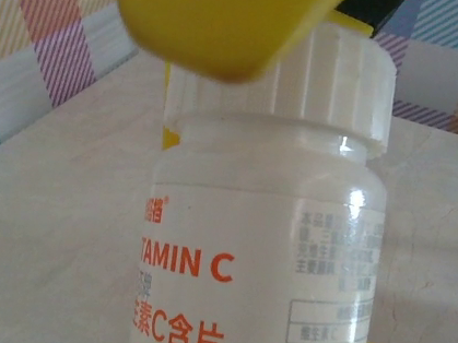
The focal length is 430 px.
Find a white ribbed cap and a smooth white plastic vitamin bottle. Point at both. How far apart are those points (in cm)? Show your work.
White ribbed cap: pixel (335, 80), depth ≈ 6.3 cm
Smooth white plastic vitamin bottle: pixel (262, 233), depth ≈ 5.9 cm
Offset in the image plane ≈ 2.5 cm
Depth offset = 6.3 − 5.9 = 0.4 cm
Straight-line distance = √(offset in the image plane² + depth offset²) = √(2.5² + 0.4²) = 2.5 cm
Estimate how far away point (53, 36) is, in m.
0.530
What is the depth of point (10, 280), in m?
0.363
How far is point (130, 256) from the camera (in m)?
0.387
